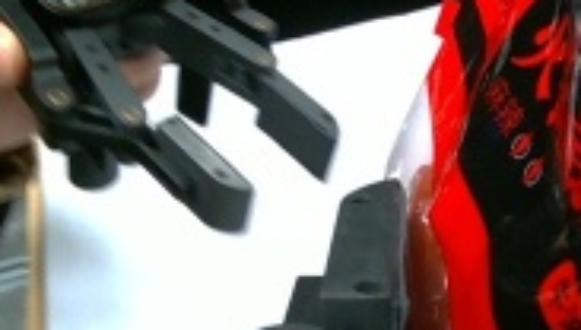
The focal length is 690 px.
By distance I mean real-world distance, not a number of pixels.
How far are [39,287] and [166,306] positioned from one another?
0.086m

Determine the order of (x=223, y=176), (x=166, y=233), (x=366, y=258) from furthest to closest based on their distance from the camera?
(x=166, y=233) → (x=223, y=176) → (x=366, y=258)

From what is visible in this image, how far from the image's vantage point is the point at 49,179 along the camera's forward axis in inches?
19.58

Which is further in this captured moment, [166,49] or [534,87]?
[166,49]

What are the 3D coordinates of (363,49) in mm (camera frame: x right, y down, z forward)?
(64, -98, 587)

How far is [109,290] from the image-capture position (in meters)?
0.401

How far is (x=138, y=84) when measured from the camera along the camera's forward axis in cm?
28.7

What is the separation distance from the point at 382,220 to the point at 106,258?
1.162 feet

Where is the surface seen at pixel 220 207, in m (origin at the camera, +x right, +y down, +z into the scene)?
(-0.020, 0.013, 0.221)

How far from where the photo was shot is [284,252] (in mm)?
401

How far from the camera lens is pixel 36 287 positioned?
42.4cm

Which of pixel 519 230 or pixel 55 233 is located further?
pixel 55 233

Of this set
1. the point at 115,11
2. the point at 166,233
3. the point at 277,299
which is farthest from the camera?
the point at 166,233

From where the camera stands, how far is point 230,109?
0.536 m

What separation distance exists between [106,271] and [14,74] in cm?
18.9

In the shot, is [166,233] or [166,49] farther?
[166,233]

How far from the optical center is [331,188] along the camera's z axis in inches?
17.39

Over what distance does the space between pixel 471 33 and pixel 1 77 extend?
0.680 feet

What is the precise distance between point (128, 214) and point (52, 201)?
0.058 meters

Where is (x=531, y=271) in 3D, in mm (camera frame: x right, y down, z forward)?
(24, 10, 65)

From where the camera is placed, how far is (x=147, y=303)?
1.268 feet

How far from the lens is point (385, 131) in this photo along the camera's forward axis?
483mm
